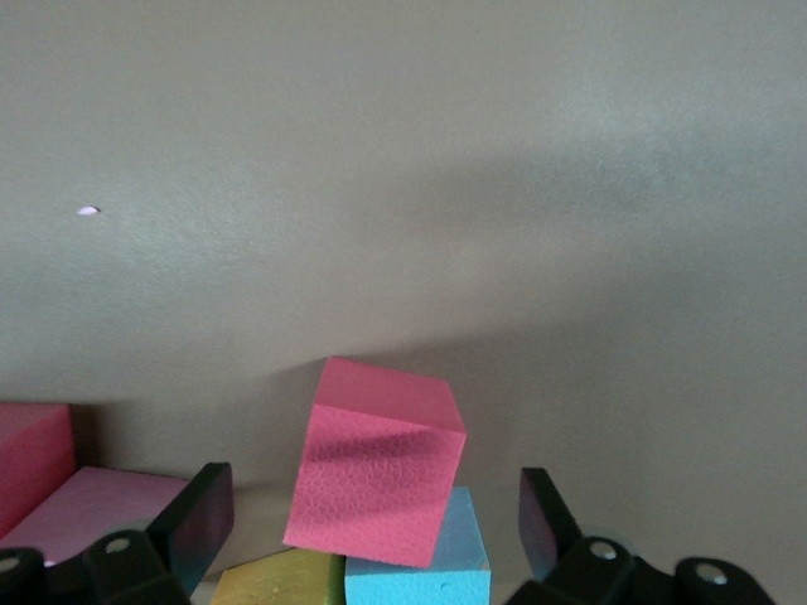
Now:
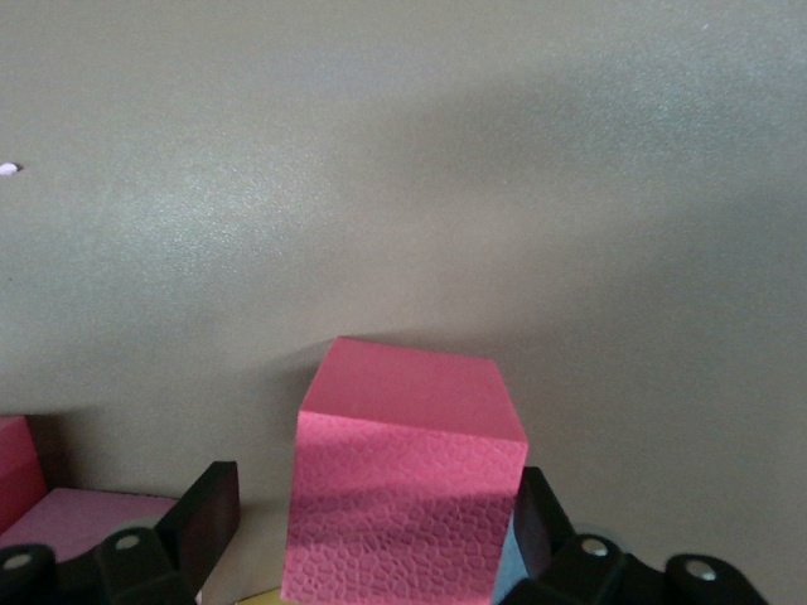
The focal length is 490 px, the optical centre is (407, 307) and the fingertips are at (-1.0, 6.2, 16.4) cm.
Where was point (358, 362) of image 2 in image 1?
[348, 375]
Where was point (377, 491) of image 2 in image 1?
[360, 464]
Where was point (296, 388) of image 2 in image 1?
[295, 394]
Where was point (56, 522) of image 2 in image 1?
[82, 495]
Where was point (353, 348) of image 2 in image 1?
[343, 365]
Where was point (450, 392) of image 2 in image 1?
[415, 399]
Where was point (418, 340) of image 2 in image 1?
[393, 361]
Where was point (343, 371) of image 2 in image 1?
[338, 380]
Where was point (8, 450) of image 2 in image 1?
[49, 435]
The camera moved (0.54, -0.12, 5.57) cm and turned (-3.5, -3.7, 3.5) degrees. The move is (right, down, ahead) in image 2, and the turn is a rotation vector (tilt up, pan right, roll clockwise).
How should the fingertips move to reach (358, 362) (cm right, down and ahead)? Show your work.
Match in image 1: (348, 375)
Lens distortion: small
Without the rotation = (348, 375) rotated by (3.5, 3.7, -3.5) degrees = (383, 347)
Shift in x = 383 - 358 = 25 px
Pixels from centre = 383 - 407 = -24 px
Depth = (focal length * move right - pixels from centre * move ahead) / shift = (490 * 0.54 - (-24) * 5.57) / 25 = (264.6 - (-133.68)) / 25 = 398.28 / 25 = 15.9 cm
Right of the camera = (x - centre x) * depth / focal length = (358 - 407) * 15.9 / 490 = -1.6 cm
Down from the camera = (y - centre y) * depth / focal length = (362 - 307) * 15.9 / 490 = 1.8 cm
Offset = (right, down, depth) - fingertips = (-1.6, 1.8, 15.9) - (-1.0, 6.2, 16.4) = (-0.6, -4.4, -0.5) cm
Between the fingers? no
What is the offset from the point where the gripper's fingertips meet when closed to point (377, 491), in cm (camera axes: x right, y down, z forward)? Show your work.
Match in image 1: (360, 464)
Lens distortion: small
Without the rotation = (360, 464) rotated by (3.5, 3.7, -3.5) degrees = (401, 433)
Shift in y = 433 - 491 = -58 px
Pixels from centre = 433 - 307 = 126 px
Depth = (focal length * move down - pixels from centre * move ahead) / shift = (490 * (-0.12) - 126 * 5.57) / (-58) = (-58.8 - 701.82) / (-58) = -760.62 / (-58) = 13.1 cm
Right of the camera = (x - centre x) * depth / focal length = (377 - 407) * 13.1 / 490 = -0.8 cm
Down from the camera = (y - centre y) * depth / focal length = (491 - 307) * 13.1 / 490 = 4.9 cm
Offset = (right, down, depth) - fingertips = (-0.8, 4.9, 13.1) - (-1.0, 6.2, 16.4) = (0.2, -1.3, -3.3) cm
Between the fingers? maybe
